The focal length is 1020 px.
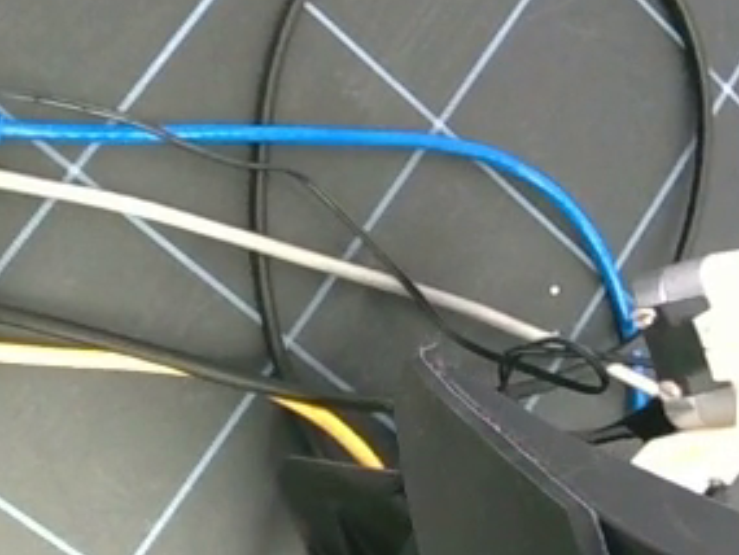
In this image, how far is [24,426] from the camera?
34.5cm

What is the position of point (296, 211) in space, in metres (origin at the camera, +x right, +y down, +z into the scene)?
(-0.028, -0.025, 0.392)

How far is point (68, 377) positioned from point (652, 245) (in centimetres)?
26.0

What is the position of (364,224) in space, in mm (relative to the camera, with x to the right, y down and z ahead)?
(-3, -21, 405)

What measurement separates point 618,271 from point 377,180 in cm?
12.0

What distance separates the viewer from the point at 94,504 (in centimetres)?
35.7

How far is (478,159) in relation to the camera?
0.426m

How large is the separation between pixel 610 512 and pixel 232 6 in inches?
12.62

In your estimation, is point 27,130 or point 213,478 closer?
point 27,130

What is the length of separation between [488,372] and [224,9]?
0.180 metres

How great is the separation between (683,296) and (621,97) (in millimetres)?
220

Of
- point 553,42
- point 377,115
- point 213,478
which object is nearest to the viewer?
point 213,478

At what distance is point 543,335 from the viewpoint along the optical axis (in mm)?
434

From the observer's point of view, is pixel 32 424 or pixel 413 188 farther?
pixel 413 188

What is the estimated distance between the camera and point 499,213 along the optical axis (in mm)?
433

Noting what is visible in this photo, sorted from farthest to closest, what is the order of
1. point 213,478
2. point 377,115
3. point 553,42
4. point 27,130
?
point 553,42, point 377,115, point 213,478, point 27,130

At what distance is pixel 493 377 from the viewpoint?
431mm

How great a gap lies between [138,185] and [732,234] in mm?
275

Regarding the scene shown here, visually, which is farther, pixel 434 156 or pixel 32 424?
pixel 434 156

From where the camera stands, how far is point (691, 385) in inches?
10.06

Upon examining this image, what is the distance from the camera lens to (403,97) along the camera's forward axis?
412 mm

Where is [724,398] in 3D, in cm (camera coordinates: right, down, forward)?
(8.1, 2.8, 25.3)

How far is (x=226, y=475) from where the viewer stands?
38.0 centimetres
